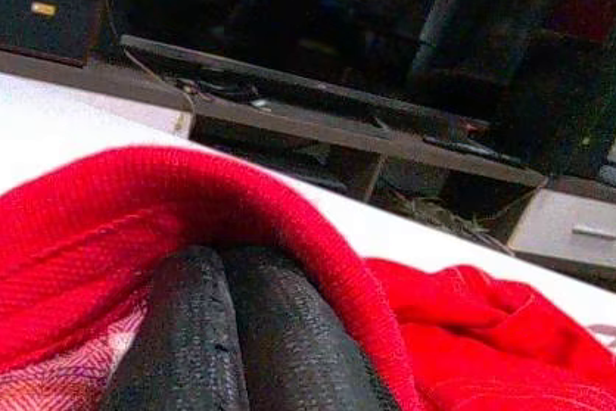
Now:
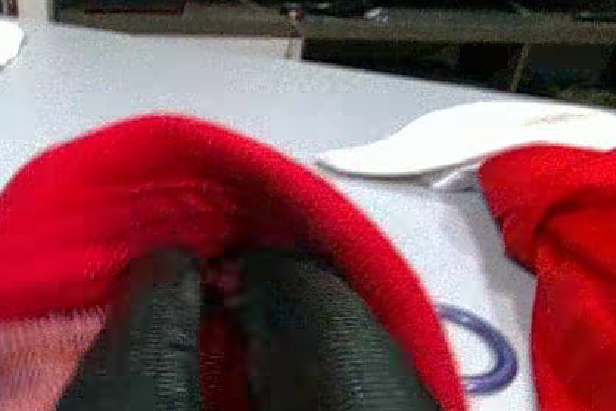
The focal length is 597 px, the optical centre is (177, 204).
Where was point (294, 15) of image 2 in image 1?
[188, 90]
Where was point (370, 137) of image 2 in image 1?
hidden
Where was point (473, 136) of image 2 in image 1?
hidden
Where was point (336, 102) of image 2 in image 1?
hidden
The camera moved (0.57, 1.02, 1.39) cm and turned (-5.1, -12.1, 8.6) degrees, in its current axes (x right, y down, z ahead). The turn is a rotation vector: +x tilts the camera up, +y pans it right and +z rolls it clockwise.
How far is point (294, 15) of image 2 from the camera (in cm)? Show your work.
In image 1: (188, 90)
Lens distortion: small
Corrected for the turn = (188, 90) rotated by (5.1, 12.1, -8.6) degrees = (295, 20)
Parallax in y = 20 - 15 = 5 px, too small to triangulate
Depth ≈ 132.1 cm
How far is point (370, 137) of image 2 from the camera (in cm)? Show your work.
In image 1: hidden, so can't triangulate
Depth ≈ 47.8 cm
